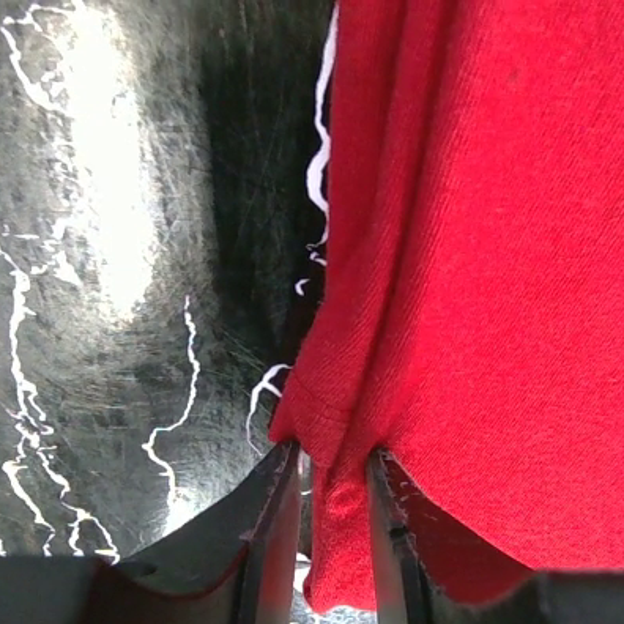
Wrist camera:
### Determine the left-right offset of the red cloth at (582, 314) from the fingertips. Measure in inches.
That's 2.0 in right.

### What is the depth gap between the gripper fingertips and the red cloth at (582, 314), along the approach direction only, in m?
About 0.008 m along the axis.

